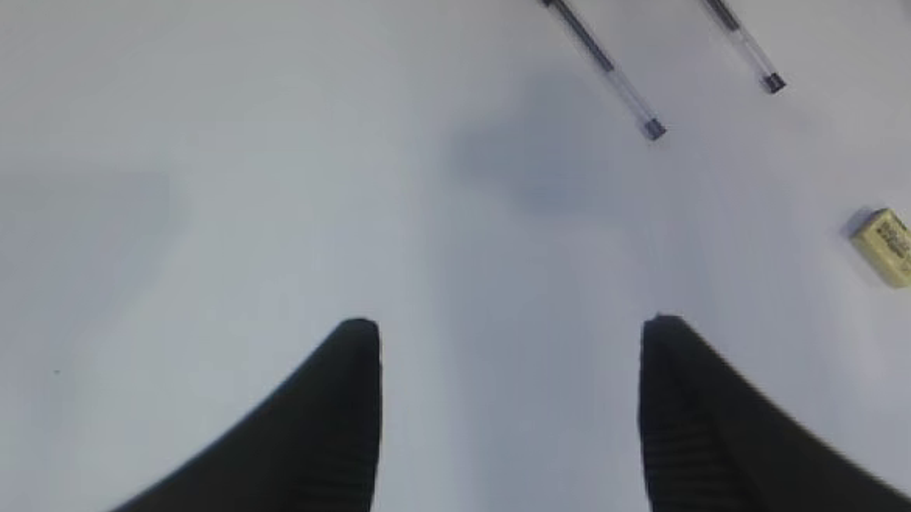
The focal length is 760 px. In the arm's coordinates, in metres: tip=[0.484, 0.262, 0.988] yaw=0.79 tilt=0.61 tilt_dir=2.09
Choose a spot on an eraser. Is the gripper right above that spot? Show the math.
Eraser: at (894, 248)
Going straight down, the gripper lands at: (410, 353)
Gap right in the image ≈ 0.227 m
Gap up in the image ≈ 0.049 m
Image right, in the arm's axes = (cos(yaw), sin(yaw)) = (cos(0.79), sin(0.79)) = (0.704, 0.710)
Image up, in the arm's axes = (-sin(yaw), cos(yaw)) = (-0.710, 0.704)
Move = gap right × image right + gap up × image up = 0.227 × (0.704, 0.710) + 0.049 × (-0.710, 0.704) = (0.125, 0.196) m
Target = tip + move = (0.484, 0.262) + (0.125, 0.196) = (0.609, 0.458) m
Length of the move = √(0.125² + 0.196²) = 0.232 m
Lined up (within 0.02 m)? 0.232 ≥ 0.02, so no
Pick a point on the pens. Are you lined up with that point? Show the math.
Pens: at (568, 10)
Going straight down, the gripper lands at: (410, 353)
Gap right in the image ≈ 0.071 m
Gap up in the image ≈ 0.162 m
Image right, in the arm's axes = (cos(yaw), sin(yaw)) = (cos(0.79), sin(0.79)) = (0.704, 0.710)
Image up, in the arm's axes = (-sin(yaw), cos(yaw)) = (-0.710, 0.704)
Move = gap right × image right + gap up × image up = 0.071 × (0.704, 0.710) + 0.162 × (-0.710, 0.704) = (-0.065, 0.164) m
Target = tip + move = (0.484, 0.262) + (-0.065, 0.164) = (0.419, 0.426) m
Length of the move = √((-0.065)² + 0.164²) = 0.176 m
Lined up (within 0.02 m)? 0.176 ≥ 0.02, so no
